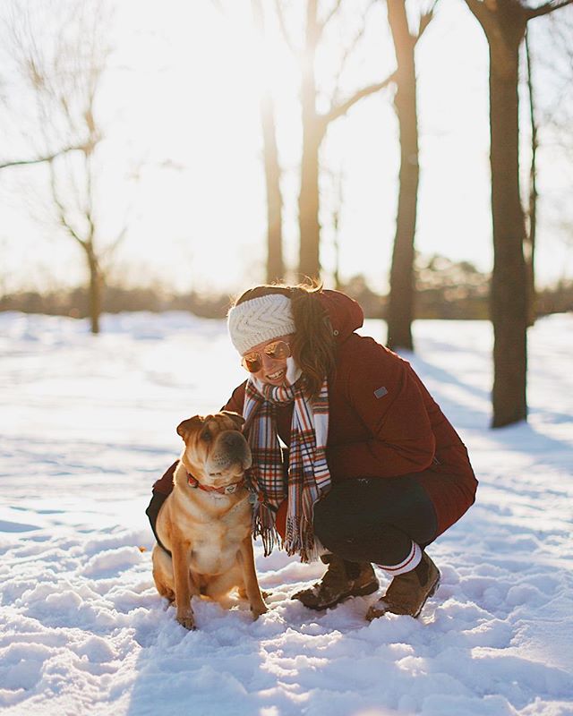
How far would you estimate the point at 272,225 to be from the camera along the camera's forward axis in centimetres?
1432

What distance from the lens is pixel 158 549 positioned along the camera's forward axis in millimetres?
3277

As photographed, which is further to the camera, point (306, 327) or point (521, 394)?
point (521, 394)

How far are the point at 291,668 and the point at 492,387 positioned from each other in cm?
582

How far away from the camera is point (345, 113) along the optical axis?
43.1 feet

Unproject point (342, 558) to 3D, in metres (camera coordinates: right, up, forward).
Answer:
(0.26, -0.93, 3.31)

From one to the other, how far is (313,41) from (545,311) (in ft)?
73.4

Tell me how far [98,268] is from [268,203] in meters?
11.1

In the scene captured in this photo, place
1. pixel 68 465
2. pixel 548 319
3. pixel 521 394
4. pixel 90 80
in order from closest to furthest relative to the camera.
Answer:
pixel 68 465
pixel 521 394
pixel 90 80
pixel 548 319

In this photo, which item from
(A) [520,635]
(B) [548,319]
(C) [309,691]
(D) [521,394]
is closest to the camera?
(C) [309,691]

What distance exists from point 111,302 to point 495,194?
110 feet

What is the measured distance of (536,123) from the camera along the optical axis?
19.7 metres

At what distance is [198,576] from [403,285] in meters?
10.0

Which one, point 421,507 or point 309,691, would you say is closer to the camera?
point 309,691

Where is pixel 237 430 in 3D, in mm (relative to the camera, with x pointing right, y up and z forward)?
(-208, -311, 3033)

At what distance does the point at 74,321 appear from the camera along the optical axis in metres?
27.4

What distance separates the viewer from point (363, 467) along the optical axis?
2965mm

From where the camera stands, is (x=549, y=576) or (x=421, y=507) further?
(x=549, y=576)

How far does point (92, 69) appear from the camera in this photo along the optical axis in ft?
63.3

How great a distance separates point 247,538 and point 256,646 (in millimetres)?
552

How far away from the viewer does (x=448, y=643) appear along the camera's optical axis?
2.70 meters

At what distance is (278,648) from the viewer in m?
2.68

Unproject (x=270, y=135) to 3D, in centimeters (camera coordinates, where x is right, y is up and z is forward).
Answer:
(-31, 436, 1393)
